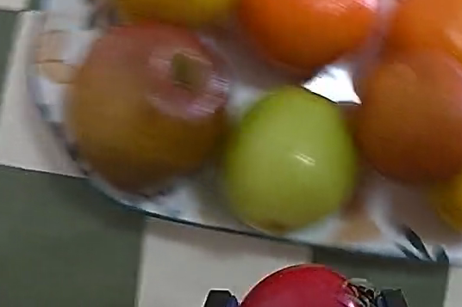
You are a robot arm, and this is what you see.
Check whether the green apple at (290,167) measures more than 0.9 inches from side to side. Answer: Yes
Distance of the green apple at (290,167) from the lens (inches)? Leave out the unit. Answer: 7.6
